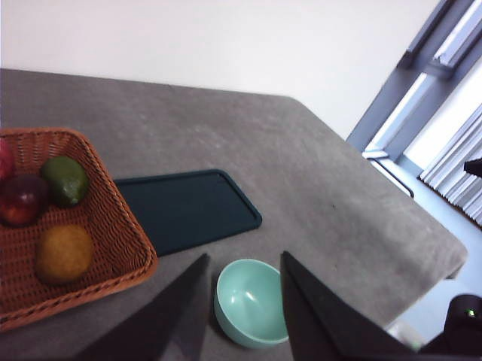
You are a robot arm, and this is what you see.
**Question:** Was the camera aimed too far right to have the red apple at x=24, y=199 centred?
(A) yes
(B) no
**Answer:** A

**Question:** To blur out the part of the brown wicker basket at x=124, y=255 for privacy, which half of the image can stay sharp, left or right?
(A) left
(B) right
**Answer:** B

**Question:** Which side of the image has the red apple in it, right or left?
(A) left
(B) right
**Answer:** A

